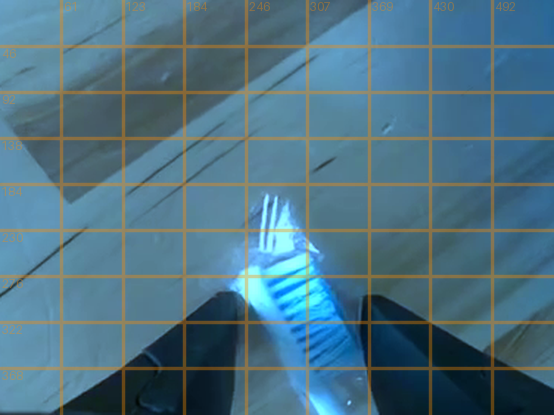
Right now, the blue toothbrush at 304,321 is 0.3 cm from the gripper tips.
